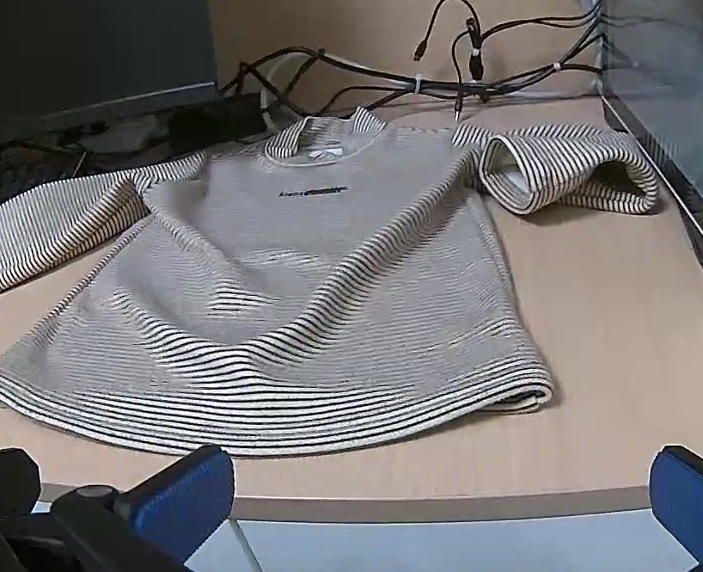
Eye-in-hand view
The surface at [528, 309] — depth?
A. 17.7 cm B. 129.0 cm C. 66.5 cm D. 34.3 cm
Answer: D. 34.3 cm
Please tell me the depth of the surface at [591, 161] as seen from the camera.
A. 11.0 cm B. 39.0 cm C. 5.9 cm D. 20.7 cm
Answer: B. 39.0 cm
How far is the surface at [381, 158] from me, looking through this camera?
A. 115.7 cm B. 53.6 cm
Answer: B. 53.6 cm
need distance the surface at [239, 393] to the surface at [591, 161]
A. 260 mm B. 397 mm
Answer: A. 260 mm
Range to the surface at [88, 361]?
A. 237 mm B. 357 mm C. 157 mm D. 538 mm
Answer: B. 357 mm
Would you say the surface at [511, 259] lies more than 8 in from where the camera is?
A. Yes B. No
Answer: A. Yes
